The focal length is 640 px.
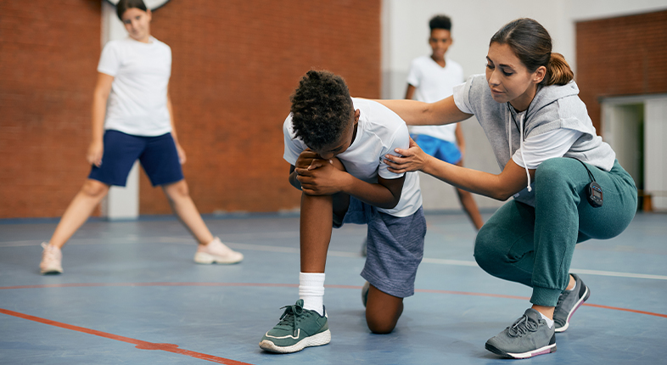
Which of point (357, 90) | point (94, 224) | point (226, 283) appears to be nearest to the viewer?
point (226, 283)

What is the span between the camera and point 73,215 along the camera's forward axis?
11.3 ft

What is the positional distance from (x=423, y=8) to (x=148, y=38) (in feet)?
24.0

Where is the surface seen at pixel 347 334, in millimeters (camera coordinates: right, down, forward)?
(46, 494, 2078)

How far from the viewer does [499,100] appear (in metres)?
1.89

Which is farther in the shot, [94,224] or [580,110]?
[94,224]

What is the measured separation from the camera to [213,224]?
7.01 m

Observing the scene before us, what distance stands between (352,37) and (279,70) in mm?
1477

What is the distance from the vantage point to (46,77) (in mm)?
6988

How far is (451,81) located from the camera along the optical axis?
185 inches

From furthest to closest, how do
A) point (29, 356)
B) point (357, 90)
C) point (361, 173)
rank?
1. point (357, 90)
2. point (361, 173)
3. point (29, 356)

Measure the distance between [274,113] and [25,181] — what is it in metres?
3.33

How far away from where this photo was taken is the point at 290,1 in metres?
8.90

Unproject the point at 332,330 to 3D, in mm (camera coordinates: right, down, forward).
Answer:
(-4, 495, 2129)

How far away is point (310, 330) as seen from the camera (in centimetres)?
189

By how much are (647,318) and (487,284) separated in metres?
0.88

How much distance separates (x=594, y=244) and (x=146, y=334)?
13.1 ft

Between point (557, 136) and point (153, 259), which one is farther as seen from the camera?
point (153, 259)

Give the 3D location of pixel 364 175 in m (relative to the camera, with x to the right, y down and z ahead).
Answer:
(0.10, -0.02, 2.06)

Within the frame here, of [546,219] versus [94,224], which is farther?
[94,224]

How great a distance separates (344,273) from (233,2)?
19.2ft

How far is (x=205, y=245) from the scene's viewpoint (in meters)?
3.87

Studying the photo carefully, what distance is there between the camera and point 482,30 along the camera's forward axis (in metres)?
11.3
